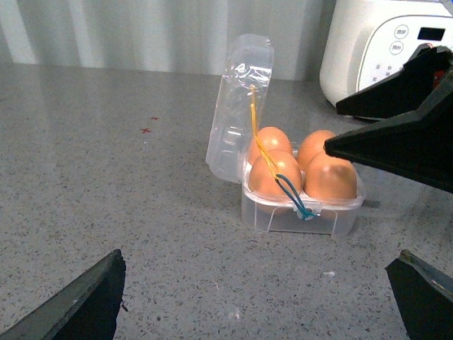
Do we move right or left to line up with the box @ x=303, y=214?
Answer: right
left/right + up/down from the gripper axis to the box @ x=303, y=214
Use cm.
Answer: 4.9 centimetres to the right, 6.7 centimetres down
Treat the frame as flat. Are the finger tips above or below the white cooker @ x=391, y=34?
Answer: below
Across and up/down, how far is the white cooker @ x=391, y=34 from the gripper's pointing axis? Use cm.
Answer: 20.6 centimetres to the right, 3.9 centimetres up
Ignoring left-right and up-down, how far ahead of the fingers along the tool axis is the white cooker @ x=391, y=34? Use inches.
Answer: 15.4 inches
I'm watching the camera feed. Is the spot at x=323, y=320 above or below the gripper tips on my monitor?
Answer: below
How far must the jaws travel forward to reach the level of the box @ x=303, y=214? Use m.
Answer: 0.128 metres
